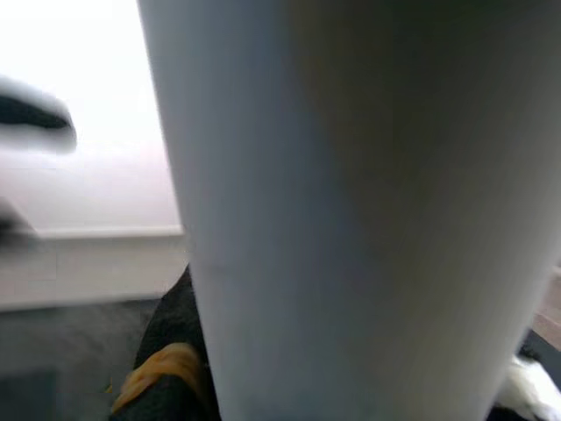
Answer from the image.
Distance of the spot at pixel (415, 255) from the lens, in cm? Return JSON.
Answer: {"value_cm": 5}
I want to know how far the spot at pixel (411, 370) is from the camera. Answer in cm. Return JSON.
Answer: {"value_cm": 6}
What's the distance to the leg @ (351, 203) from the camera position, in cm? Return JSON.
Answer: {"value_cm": 5}
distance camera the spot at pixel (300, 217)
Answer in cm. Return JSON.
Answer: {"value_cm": 5}
